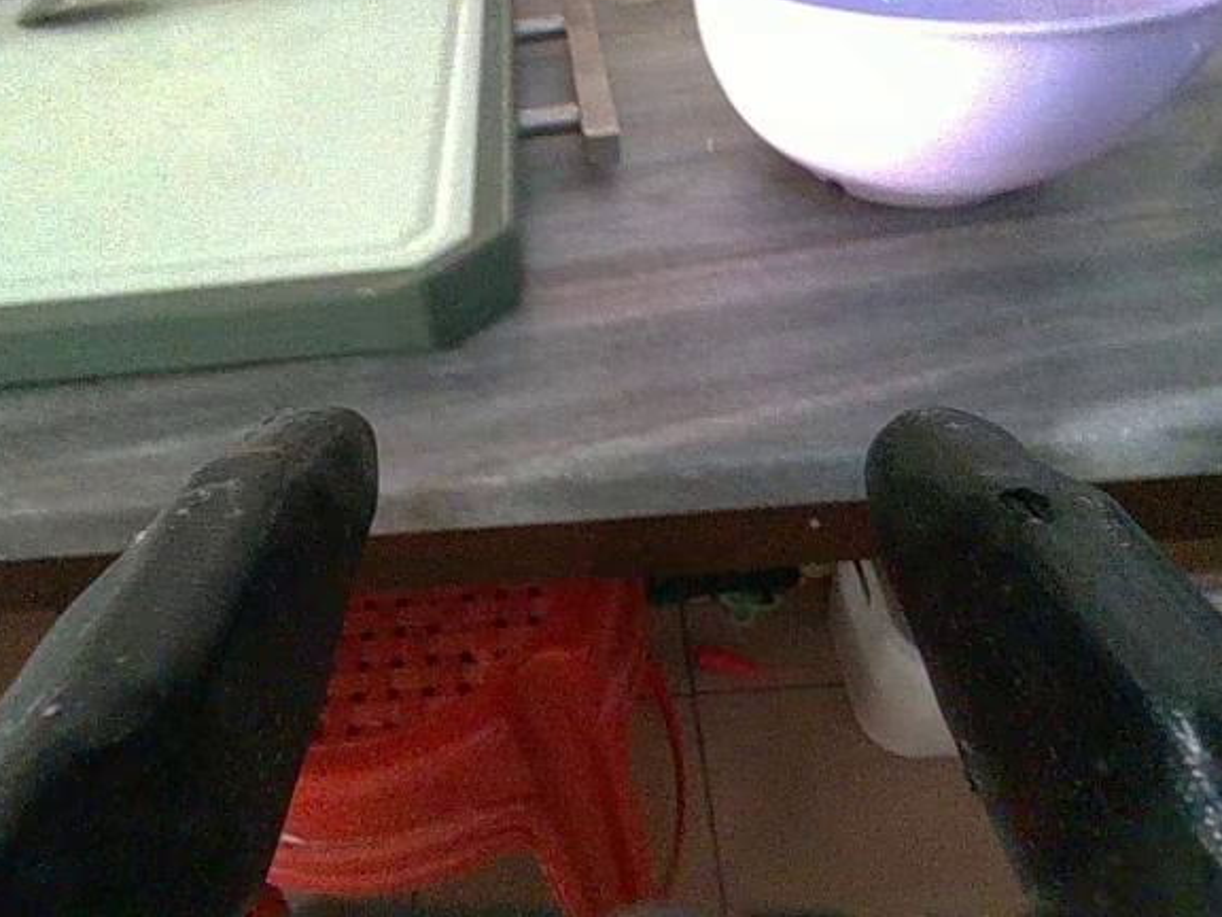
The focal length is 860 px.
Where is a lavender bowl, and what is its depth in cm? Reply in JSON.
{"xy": [955, 37], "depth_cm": 17.5}
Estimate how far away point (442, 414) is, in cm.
19.2
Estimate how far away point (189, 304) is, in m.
0.20
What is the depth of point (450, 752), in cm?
41.8
